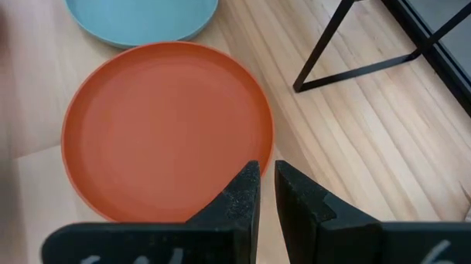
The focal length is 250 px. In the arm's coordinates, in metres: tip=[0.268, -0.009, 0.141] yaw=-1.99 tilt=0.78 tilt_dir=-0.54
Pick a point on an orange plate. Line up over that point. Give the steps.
Orange plate: pixel (168, 122)
Going straight down, the gripper lands at: (237, 206)
Gap right in the image ≈ -0.076 m
Gap up in the image ≈ 0.084 m
Image right, in the arm's axes = (cos(yaw), sin(yaw)) = (cos(-1.99), sin(-1.99)) = (-0.407, -0.913)
Image up, in the arm's axes = (-sin(yaw), cos(yaw)) = (0.913, -0.407)
Move = gap right × image right + gap up × image up = -0.076 × (-0.407, -0.913) + 0.084 × (0.913, -0.407) = (0.108, 0.035) m
Goal = tip + move = (0.268, -0.009) + (0.108, 0.035) = (0.376, 0.026) m
Length of the move = √(0.108² + 0.035²) = 0.114 m
Already lined up (within 0.02 m)? 0.114 ≥ 0.02, so no
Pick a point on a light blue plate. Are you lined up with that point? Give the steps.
Light blue plate: pixel (134, 16)
Going straight down, the gripper lands at: (237, 206)
Gap right in the image ≈ -0.135 m
Gap up in the image ≈ 0.224 m
Image right, in the arm's axes = (cos(yaw), sin(yaw)) = (cos(-1.99), sin(-1.99)) = (-0.407, -0.913)
Image up, in the arm's axes = (-sin(yaw), cos(yaw)) = (0.913, -0.407)
Move = gap right × image right + gap up × image up = -0.135 × (-0.407, -0.913) + 0.224 × (0.913, -0.407) = (0.259, 0.032) m
Goal = tip + move = (0.268, -0.009) + (0.259, 0.032) = (0.527, 0.023) m
Length of the move = √(0.259² + 0.032²) = 0.261 m
Lined up (within 0.02 m)? 0.261 ≥ 0.02, so no
